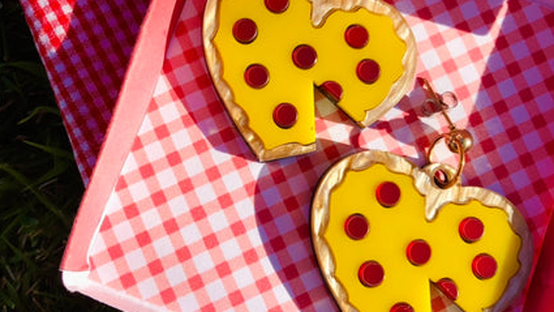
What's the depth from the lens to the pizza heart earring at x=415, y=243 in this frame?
23 cm or so.
